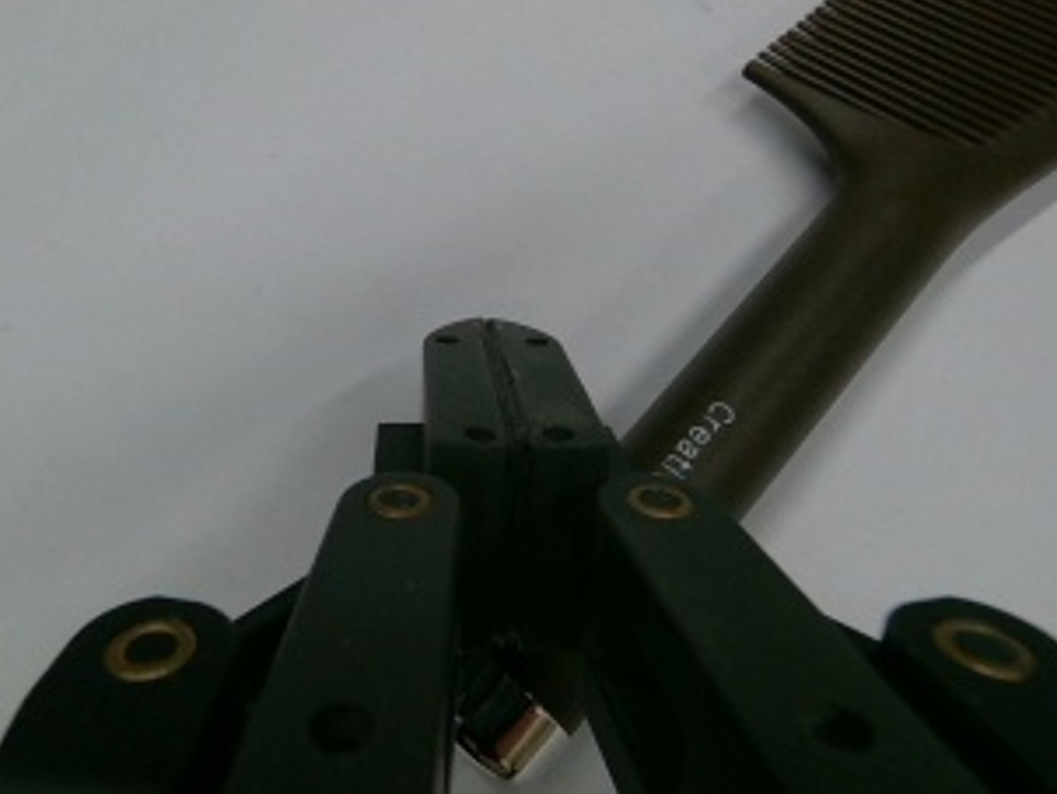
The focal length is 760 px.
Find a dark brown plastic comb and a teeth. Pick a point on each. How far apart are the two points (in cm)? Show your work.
Dark brown plastic comb: pixel (960, 68), depth ≈ 12.9 cm
Teeth: pixel (894, 47), depth ≈ 13.2 cm
Offset across the image ≈ 1.1 cm
Depth offset = 13.2 - 12.9 = 0.3 cm
Straight-line distance = √(offset across the image² + depth offset²) = √(1.1² + 0.3²) = 1.1 cm
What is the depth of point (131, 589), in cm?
11.4
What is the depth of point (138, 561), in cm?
11.5
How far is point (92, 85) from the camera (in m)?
0.148
